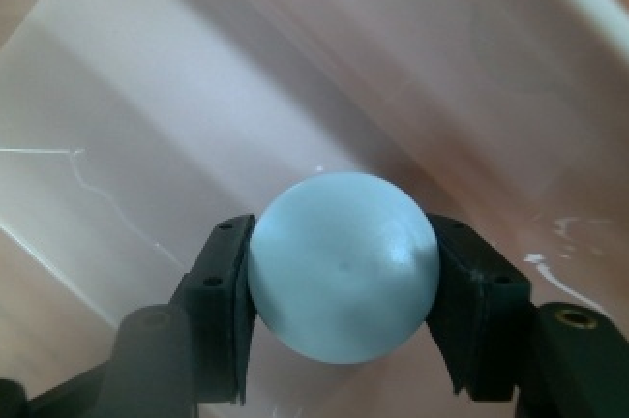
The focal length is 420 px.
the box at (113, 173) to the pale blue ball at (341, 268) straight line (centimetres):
13.0
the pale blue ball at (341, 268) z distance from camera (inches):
3.3
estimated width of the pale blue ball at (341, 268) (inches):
1.6
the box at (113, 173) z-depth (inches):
7.0
